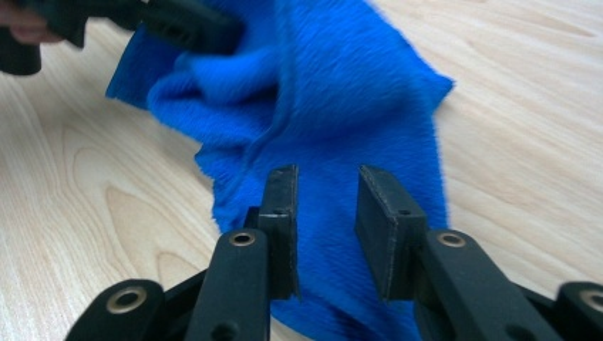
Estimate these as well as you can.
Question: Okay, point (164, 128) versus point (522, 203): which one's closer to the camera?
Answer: point (522, 203)

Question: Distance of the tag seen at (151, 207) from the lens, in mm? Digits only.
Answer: not in this picture

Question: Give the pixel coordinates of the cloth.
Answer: (320, 100)

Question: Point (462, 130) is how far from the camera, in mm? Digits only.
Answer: 170

